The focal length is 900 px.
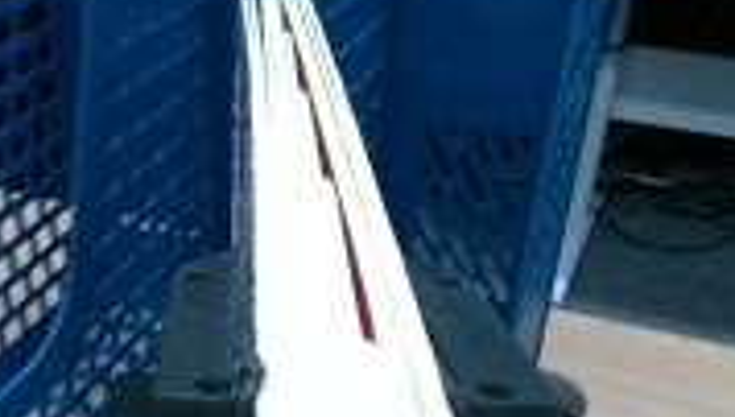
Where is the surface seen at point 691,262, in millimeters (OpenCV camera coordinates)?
(583, 103, 1733)

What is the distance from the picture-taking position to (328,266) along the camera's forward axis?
0.10m

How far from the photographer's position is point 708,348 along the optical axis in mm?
499

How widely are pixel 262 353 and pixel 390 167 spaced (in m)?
0.34

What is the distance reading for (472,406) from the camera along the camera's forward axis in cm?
7.8

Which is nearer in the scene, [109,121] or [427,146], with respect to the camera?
[109,121]

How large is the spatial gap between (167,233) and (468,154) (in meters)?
0.14

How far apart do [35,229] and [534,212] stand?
264mm

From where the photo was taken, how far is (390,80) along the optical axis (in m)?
0.40

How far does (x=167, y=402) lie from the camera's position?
0.07 metres

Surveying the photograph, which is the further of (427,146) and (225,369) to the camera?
(427,146)

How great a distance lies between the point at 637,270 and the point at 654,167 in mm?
419

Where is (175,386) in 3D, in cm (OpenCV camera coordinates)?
(-1.7, 1.6, 7.7)

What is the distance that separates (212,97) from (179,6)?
50 millimetres

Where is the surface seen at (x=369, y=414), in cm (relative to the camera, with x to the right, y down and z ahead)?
(0.0, 1.7, 7.5)

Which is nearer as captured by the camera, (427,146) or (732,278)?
(427,146)

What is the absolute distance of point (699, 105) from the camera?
5.723ft

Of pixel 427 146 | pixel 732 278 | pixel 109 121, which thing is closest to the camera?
pixel 109 121

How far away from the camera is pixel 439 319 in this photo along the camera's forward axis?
0.09m

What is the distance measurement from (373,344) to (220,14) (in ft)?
1.14

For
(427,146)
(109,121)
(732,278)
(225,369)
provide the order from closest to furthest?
(225,369)
(109,121)
(427,146)
(732,278)

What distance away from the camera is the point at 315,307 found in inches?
3.50

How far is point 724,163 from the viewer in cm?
199.7
